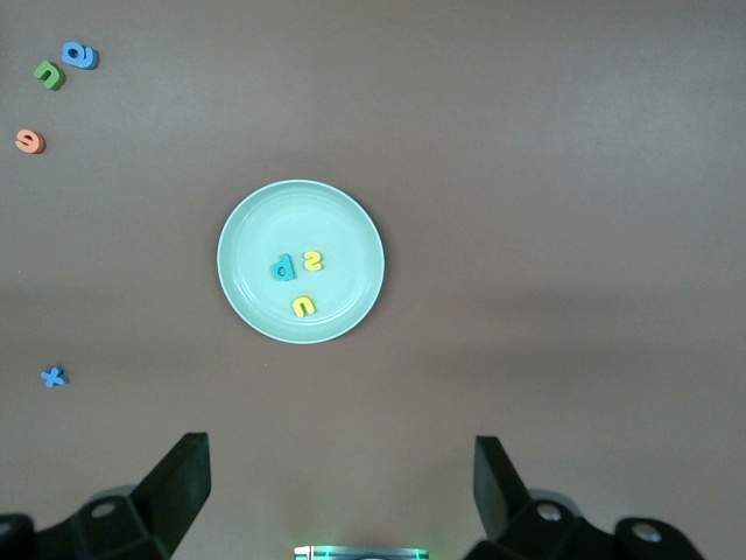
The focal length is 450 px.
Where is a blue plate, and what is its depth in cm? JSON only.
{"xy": [291, 218], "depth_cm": 54.2}
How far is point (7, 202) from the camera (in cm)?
54.4
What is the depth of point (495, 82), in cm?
51.7
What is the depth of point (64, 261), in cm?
56.1
